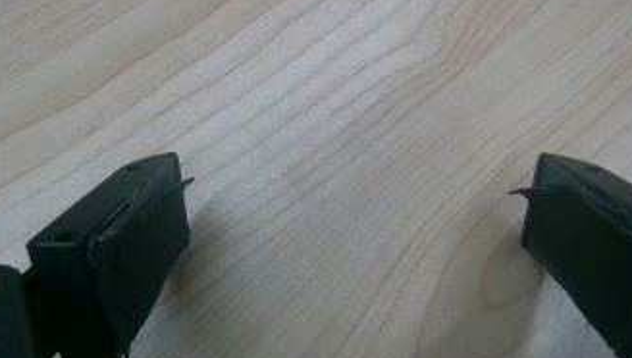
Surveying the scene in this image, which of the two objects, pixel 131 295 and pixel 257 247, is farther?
pixel 257 247

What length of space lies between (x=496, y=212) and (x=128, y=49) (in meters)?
0.11

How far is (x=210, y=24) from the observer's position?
12.9 centimetres

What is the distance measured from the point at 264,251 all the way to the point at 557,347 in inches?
2.74

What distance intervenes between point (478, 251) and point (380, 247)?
0.02 meters

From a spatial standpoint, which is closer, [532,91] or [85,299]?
[85,299]

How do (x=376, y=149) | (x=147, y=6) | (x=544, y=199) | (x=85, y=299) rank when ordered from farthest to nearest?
(x=147, y=6), (x=376, y=149), (x=544, y=199), (x=85, y=299)

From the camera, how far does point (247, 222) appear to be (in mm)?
103

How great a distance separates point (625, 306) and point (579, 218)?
16 millimetres

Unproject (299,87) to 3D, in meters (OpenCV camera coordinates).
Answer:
(-0.005, -0.026, 0.119)

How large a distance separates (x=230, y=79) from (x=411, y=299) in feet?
0.25

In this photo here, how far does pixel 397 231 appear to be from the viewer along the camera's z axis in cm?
10.1

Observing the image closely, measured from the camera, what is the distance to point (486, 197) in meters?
0.10

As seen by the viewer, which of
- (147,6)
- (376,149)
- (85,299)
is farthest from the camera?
(147,6)

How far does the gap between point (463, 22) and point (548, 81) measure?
0.102 ft

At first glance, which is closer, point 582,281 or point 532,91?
point 582,281

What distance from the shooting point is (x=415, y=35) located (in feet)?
0.41

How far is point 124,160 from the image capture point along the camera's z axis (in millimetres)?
110

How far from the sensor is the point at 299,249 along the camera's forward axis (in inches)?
3.94

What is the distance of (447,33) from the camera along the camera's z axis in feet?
0.41

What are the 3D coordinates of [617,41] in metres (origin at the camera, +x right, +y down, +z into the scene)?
(0.092, -0.042, 0.125)

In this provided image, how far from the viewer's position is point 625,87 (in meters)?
0.12

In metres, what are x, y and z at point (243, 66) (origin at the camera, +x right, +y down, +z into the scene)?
(-0.021, -0.033, 0.122)
